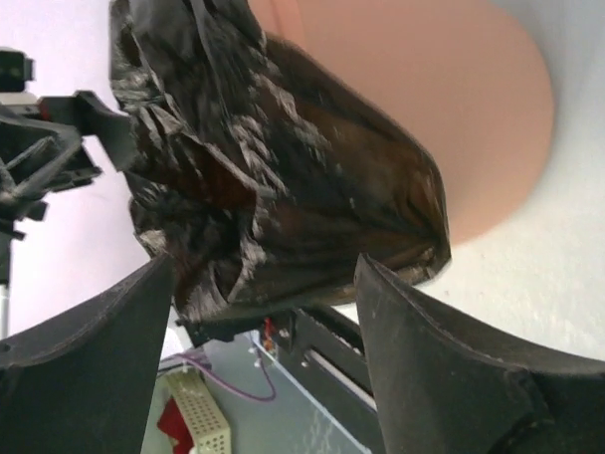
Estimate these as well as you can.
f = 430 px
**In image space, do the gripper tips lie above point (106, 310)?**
Yes

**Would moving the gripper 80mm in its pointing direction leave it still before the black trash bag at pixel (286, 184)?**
No

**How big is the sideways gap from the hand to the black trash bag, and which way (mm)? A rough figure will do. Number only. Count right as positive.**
9

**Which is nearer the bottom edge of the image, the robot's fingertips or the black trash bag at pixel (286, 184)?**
The robot's fingertips

